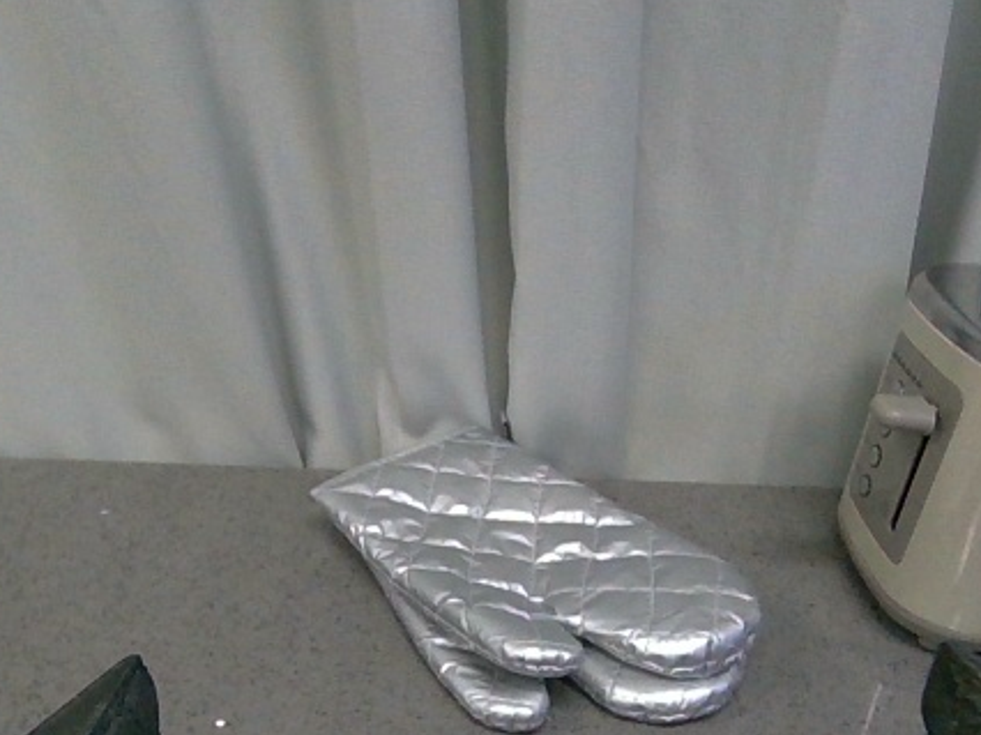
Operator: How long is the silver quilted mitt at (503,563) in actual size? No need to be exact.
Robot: It's 27 cm long.
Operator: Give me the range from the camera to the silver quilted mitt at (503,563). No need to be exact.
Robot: Roughly 54 cm from the viewpoint.
